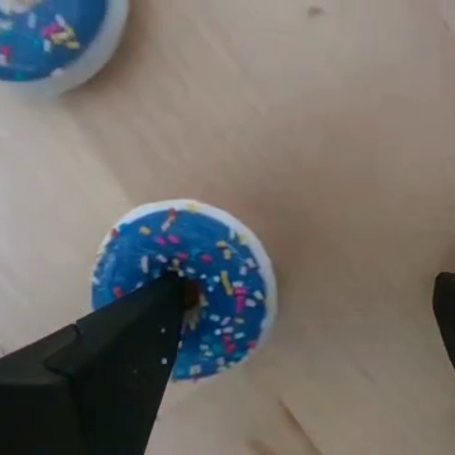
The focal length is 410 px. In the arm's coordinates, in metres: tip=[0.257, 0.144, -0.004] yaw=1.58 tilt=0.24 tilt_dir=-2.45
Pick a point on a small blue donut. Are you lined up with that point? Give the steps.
Small blue donut: at (228, 297)
Spot straight below the gripper: (316, 291)
Offset right in the picture ≈ -0.020 m
Offset up in the picture ≈ 0.003 m
Picture right, in the arm's axes = (cos(yaw), sin(yaw)) = (cos(1.58), sin(1.58)) = (-0.009, 1.000)
Picture up, in the arm's axes = (-sin(yaw), cos(yaw)) = (-1.000, -0.009)
Move = offset right × picture right + offset up × picture up = -0.020 × (-0.009, 1.000) + 0.003 × (-1.000, -0.009) = (-0.003, -0.020) m
Goal = tip + move = (0.257, 0.144) + (-0.003, -0.020) = (0.254, 0.124) m
Length of the move = √((-0.003)² + (-0.020)²) = 0.02022 m
Lined up (within 0.02 m)? 0.02022 ≥ 0.02, so no
